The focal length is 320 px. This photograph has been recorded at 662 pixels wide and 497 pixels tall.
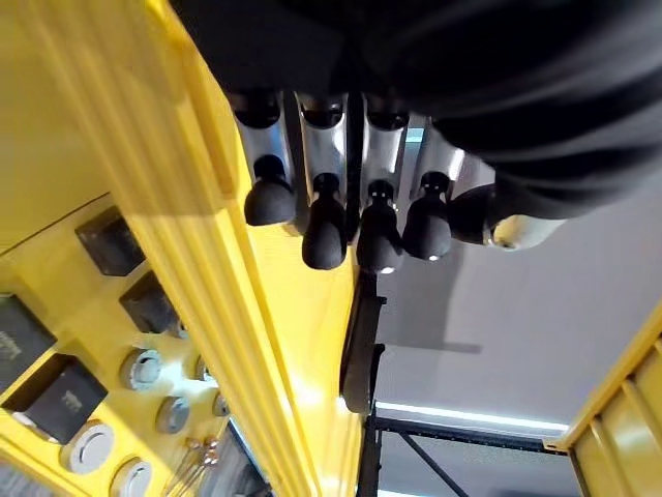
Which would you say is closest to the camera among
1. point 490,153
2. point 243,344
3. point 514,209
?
point 490,153

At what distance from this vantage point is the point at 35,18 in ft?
0.42

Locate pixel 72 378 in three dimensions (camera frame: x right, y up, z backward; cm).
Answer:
(-40.7, -17.1, -49.5)

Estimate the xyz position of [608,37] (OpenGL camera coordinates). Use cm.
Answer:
(3.4, 2.9, -4.0)

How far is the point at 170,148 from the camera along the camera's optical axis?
0.478 ft

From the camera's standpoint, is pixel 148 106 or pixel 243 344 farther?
pixel 243 344

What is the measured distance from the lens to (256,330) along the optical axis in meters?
0.21

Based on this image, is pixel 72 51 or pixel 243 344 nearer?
pixel 72 51

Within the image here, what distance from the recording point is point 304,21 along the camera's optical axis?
2.37 inches

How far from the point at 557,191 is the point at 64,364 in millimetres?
654

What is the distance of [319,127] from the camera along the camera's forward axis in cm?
10.0

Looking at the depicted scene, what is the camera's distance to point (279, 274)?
0.22m

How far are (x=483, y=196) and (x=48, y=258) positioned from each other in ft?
2.08

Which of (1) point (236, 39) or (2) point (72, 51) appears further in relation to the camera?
(2) point (72, 51)

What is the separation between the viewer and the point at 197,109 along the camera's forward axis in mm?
137

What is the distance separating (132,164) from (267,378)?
0.16m

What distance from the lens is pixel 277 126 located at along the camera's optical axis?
99 mm

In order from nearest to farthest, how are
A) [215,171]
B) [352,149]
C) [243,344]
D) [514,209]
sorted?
[514,209], [352,149], [215,171], [243,344]

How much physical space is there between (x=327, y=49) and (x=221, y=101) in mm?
99

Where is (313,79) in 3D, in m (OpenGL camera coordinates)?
(-0.005, 0.042, -0.072)

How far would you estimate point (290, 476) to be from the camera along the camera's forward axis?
0.34 meters

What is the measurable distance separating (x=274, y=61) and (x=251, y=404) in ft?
0.86

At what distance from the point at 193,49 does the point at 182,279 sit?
0.413 feet
